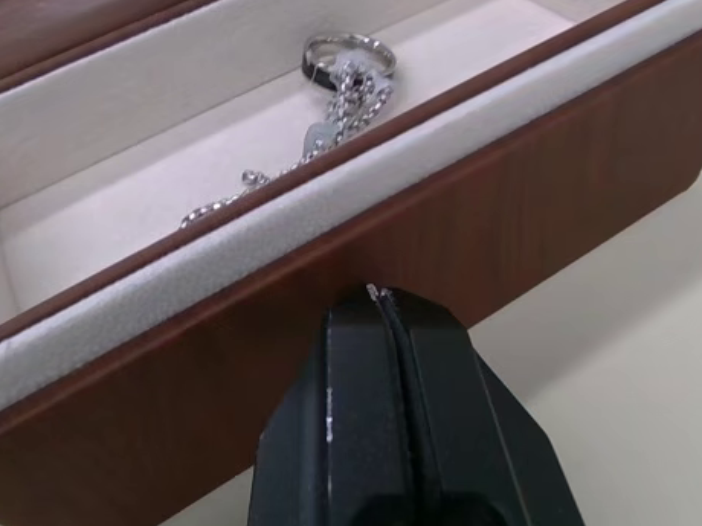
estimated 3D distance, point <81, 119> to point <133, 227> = 3.3cm
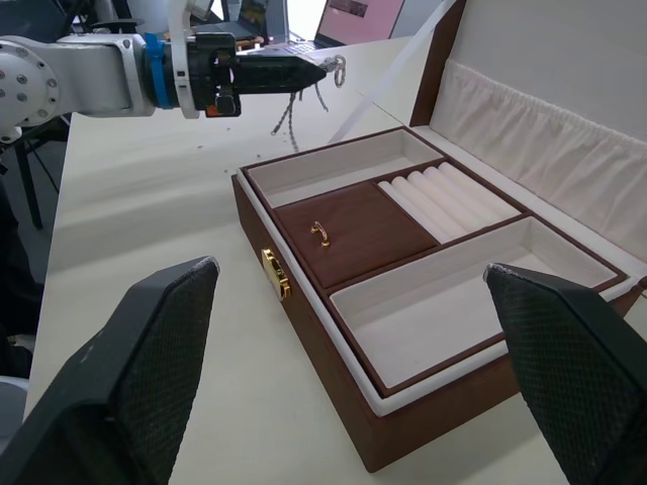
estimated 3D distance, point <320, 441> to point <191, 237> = 20.1cm
